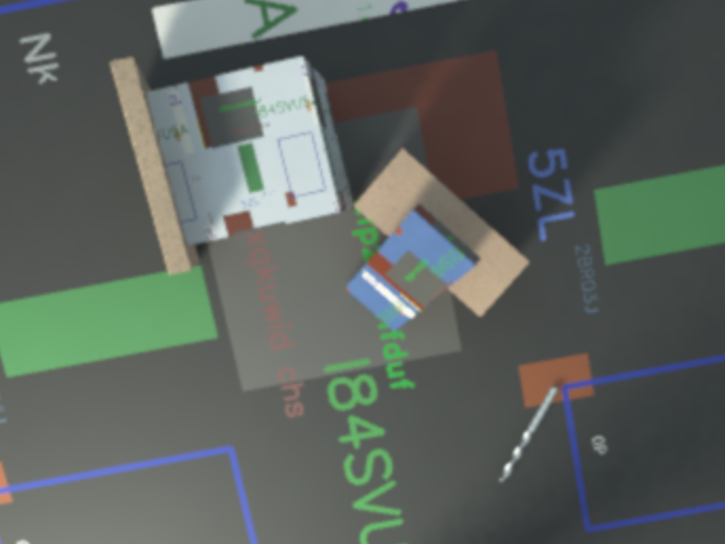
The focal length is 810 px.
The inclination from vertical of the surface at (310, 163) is 90°.
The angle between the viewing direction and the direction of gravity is 7°.
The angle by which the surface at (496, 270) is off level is 0°.
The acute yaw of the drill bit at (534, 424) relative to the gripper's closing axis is 62°.
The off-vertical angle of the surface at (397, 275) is 34°.
